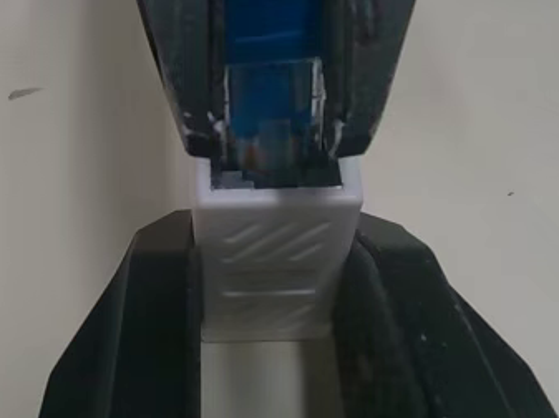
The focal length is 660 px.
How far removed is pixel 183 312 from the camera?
0.221ft

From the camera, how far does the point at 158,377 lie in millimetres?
63

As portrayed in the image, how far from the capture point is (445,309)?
0.235 feet

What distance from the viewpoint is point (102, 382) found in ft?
0.207

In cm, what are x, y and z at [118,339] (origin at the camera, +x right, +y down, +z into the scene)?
(-1.6, 1.3, 6.6)

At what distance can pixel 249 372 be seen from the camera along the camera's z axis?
0.315ft

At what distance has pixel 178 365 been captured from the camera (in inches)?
2.51

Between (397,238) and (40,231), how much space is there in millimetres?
62

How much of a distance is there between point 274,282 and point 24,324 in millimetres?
43

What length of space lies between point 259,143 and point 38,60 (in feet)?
0.274

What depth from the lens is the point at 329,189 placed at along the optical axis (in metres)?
0.075

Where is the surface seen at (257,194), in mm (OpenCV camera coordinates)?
(-3, -2, 74)

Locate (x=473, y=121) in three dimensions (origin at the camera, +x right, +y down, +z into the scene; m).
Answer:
(0.036, -0.017, 0.127)

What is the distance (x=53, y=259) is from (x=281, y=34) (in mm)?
60

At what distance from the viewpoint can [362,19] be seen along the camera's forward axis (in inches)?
2.53

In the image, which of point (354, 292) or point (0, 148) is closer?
point (354, 292)

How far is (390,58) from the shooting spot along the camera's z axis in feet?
0.217

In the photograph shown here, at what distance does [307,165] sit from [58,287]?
5.1 centimetres

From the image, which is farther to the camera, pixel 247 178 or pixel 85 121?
pixel 85 121

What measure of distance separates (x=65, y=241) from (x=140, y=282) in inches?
1.73

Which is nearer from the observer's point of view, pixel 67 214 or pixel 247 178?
pixel 247 178
